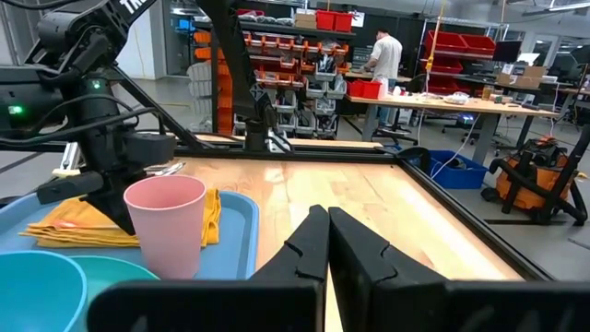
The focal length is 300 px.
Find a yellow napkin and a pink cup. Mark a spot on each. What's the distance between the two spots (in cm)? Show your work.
Yellow napkin: at (75, 226), depth ≈ 37.9 cm
Pink cup: at (164, 198), depth ≈ 33.4 cm
Difference across the image ≈ 14.2 cm
Depth difference = 37.9 - 33.4 = 4.5 cm
Total distance = √(difference across the image² + depth difference²) = √(14.2² + 4.5²) = 14.9 cm
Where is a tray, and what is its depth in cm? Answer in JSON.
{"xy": [228, 257], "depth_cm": 37.3}
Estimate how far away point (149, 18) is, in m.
4.347
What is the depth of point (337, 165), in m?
0.702
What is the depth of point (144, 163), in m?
0.346
